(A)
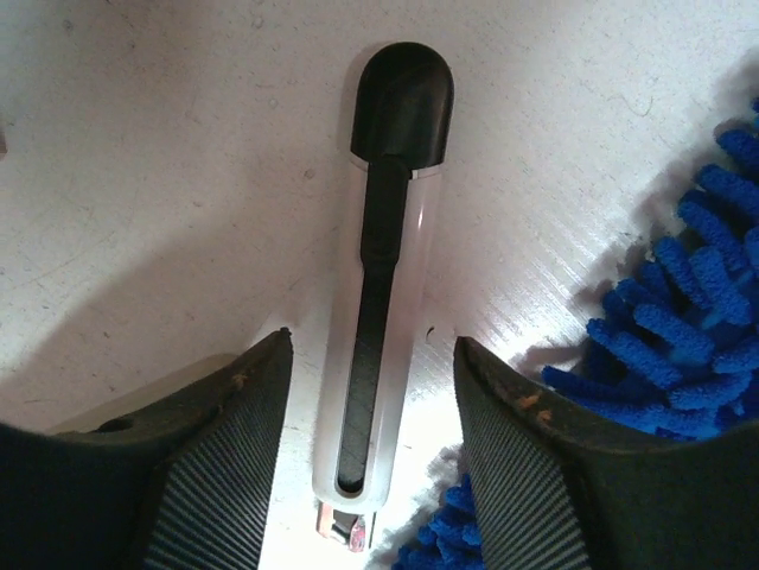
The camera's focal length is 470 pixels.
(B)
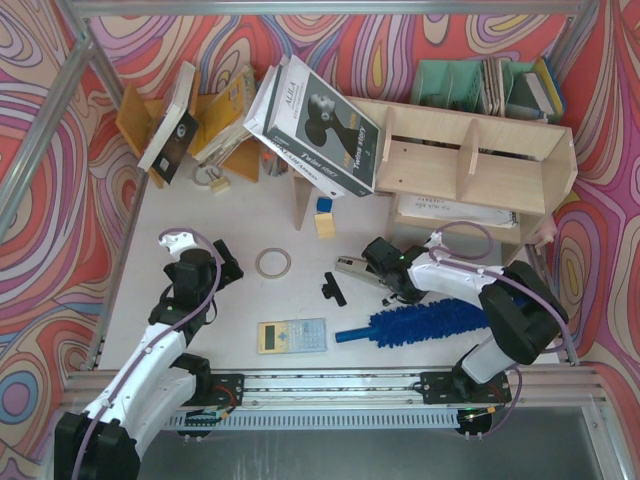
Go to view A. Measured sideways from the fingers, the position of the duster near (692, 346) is 9 cm right.
